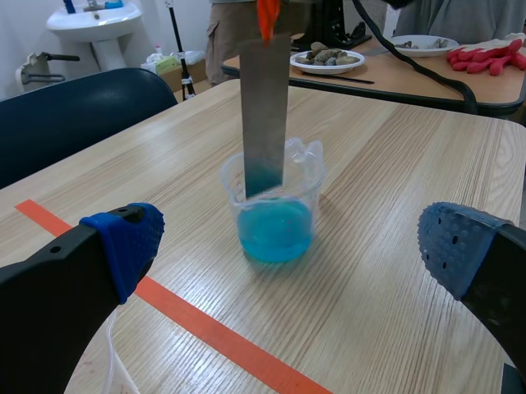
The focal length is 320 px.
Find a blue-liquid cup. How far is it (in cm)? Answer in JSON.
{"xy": [274, 221], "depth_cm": 27.5}
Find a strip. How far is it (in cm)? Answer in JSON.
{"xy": [265, 367], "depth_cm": 23.5}
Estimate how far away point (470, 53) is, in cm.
69.8
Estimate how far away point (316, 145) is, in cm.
32.4
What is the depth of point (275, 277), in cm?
29.9
